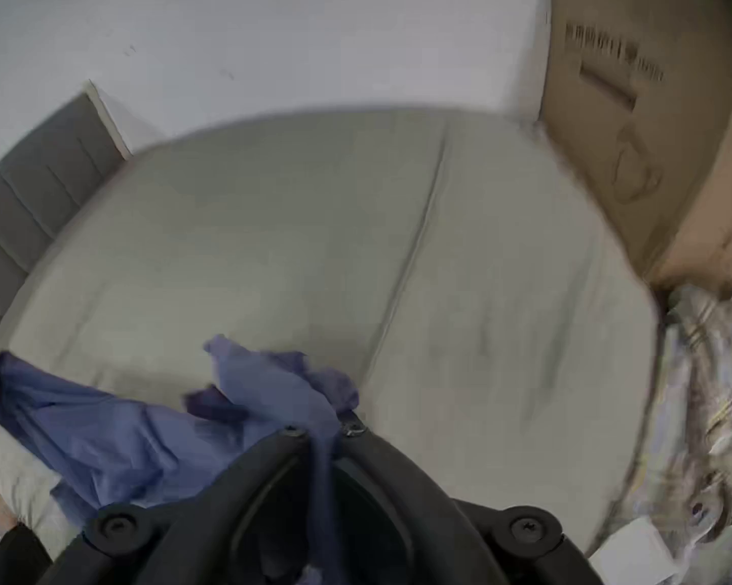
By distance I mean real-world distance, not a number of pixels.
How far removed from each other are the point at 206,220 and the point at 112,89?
2.984 feet

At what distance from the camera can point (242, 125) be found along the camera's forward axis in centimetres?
73.8

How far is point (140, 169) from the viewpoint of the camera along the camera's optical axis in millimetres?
695

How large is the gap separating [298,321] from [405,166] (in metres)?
0.354

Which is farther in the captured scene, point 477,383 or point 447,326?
point 447,326

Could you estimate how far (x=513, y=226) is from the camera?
15.49 inches

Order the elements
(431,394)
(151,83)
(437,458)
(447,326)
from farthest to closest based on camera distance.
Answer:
(151,83), (447,326), (431,394), (437,458)

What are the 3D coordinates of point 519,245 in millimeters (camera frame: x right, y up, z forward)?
(221, 66, 373)

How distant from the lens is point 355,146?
557 mm

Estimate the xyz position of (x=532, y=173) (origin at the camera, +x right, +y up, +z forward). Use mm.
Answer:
(334, 228, 479)

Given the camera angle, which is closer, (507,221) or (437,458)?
(437,458)

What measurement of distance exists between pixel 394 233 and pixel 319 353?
7.79 inches

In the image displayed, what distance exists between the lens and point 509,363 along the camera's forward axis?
0.920ft

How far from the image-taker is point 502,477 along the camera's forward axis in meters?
0.217

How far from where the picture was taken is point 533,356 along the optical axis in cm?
28.2

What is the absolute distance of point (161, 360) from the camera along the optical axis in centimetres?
29.6

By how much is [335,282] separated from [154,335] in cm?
26.3
